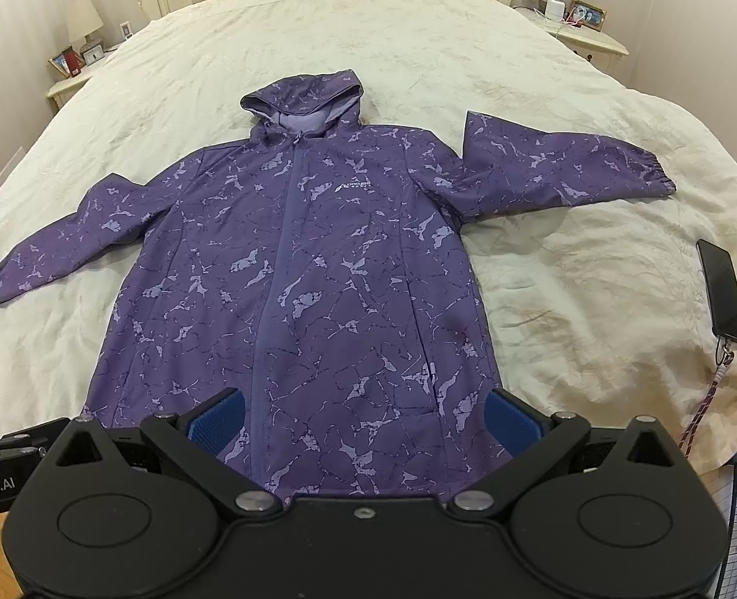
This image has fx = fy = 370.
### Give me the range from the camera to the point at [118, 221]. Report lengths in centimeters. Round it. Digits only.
43

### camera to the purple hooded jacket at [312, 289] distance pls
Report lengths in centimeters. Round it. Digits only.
39

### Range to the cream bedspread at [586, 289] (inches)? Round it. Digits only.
14

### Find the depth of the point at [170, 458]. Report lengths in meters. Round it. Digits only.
0.07

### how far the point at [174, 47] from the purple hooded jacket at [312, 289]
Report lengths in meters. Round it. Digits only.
1.10

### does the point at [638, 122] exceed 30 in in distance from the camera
No

